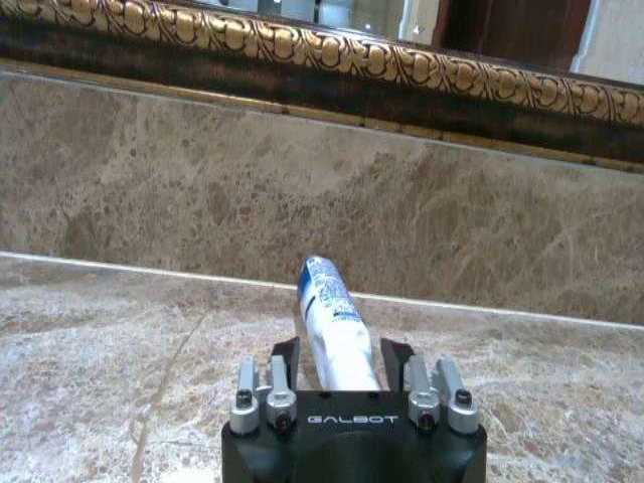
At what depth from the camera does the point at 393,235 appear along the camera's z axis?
31.8cm

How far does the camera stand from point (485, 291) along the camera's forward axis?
33.7cm

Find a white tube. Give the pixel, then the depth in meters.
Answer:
(332, 320), 0.219 meters

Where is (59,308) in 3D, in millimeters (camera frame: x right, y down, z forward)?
(-201, 35, 249)

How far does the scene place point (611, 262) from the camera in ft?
1.106

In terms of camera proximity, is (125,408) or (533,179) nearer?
(125,408)

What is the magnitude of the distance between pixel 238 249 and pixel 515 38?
3.085 feet

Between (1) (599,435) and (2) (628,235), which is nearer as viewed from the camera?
(1) (599,435)

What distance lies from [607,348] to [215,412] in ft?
1.166

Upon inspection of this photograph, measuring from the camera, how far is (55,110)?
0.278 metres

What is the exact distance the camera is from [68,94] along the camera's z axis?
275 millimetres

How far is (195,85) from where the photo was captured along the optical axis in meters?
0.276

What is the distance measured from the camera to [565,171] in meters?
0.313

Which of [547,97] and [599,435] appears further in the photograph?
[547,97]

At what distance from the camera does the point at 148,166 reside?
29.3 cm

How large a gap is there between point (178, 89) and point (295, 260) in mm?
152

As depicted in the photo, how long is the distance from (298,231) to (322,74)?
0.353 ft

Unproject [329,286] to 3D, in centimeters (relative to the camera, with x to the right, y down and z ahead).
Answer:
(0.4, 2.2, 25.0)
